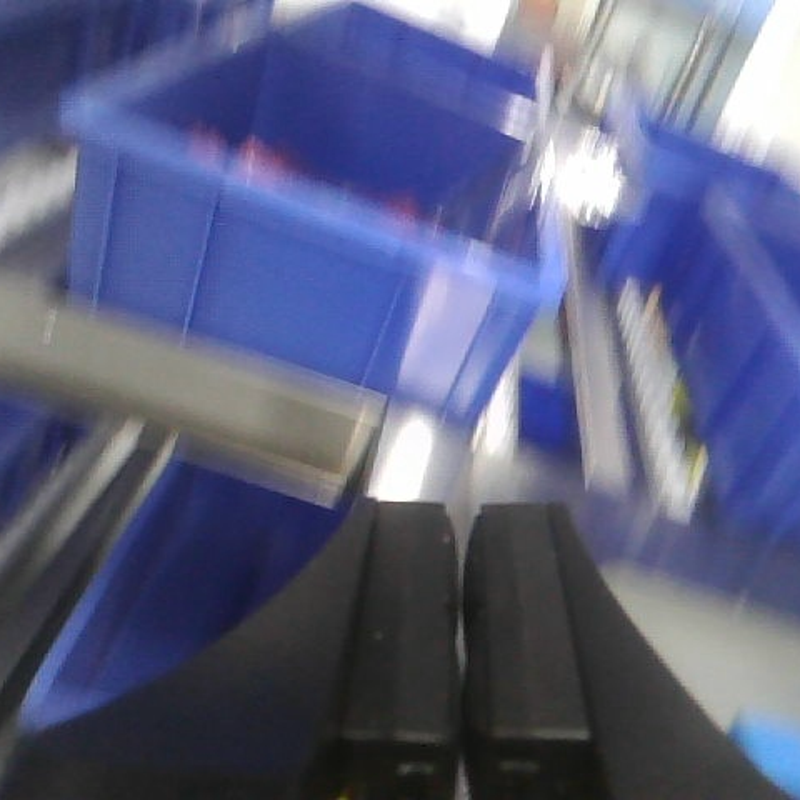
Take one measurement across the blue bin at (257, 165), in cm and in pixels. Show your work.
True span ≈ 35.6 cm
Opposite edges: (69, 107), (561, 260)
Apparent span = √((561 - 69)² + (260 - 107)²) = 515 px
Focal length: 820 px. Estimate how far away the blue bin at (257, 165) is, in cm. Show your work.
Depth = focal length × true span / apparent span = 820 × 35.6 / 515 = 56.7 cm
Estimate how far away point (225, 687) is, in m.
0.073
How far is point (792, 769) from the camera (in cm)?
37.3
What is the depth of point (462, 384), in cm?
60.3
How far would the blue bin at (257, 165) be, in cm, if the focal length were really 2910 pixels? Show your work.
Depth = focal length × true span / apparent span = 2910 × 35.6 / 515 = 201.2 cm
